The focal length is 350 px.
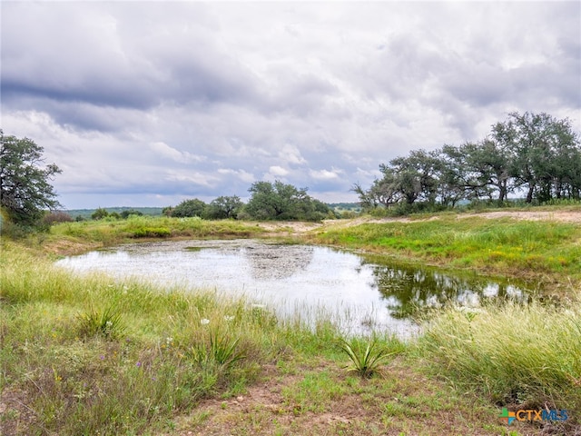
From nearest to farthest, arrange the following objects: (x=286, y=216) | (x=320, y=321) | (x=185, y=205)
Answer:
(x=320, y=321)
(x=286, y=216)
(x=185, y=205)

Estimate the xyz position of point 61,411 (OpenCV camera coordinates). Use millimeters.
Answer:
(-2117, 1790, 3227)

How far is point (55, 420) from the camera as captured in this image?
3.20 m

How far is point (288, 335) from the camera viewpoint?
21.7ft

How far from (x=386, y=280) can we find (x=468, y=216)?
15934mm

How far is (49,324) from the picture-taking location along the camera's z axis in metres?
5.45

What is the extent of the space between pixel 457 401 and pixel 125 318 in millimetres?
5601

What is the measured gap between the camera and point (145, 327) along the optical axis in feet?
20.8

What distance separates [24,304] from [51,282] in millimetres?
1165

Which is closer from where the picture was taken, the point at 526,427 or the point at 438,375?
the point at 526,427

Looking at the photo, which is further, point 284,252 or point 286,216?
point 286,216

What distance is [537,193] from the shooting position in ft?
102

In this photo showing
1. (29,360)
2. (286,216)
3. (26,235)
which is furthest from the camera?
(286,216)

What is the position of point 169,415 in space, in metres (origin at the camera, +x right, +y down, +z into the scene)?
(-1.22, 1.98, 3.50)

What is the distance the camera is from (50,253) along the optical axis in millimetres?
21656

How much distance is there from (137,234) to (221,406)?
3693 centimetres

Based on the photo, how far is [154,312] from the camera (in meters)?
7.66

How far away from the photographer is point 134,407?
3.43m

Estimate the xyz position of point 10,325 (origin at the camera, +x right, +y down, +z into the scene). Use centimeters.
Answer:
(-432, 166, 539)

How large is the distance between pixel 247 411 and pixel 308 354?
2.15 m

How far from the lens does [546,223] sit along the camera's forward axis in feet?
62.0

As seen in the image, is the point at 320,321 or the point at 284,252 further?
the point at 284,252

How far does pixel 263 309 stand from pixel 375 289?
6307 mm
